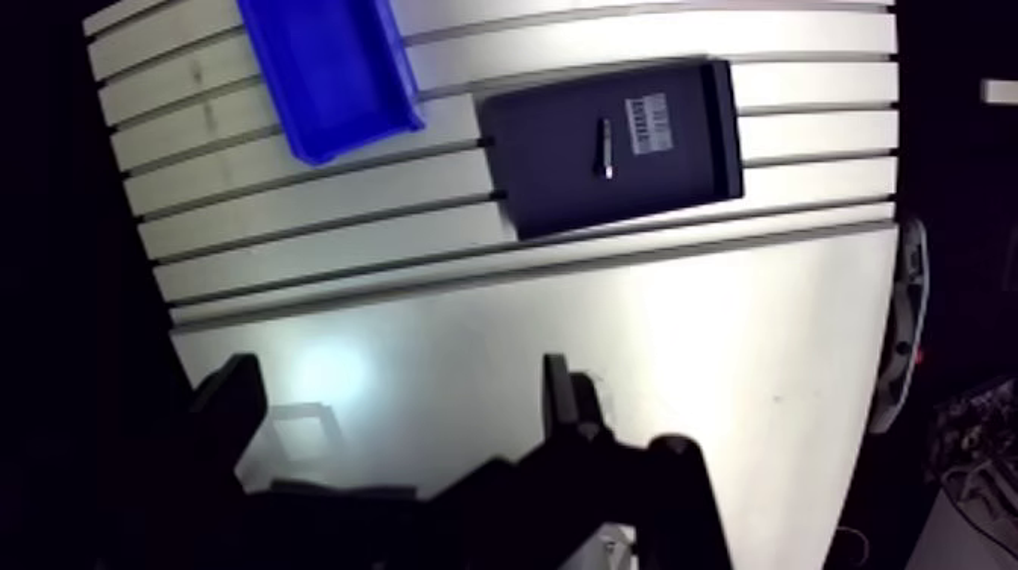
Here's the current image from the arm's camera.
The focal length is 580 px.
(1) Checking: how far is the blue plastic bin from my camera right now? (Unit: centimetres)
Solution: 46.2 centimeters
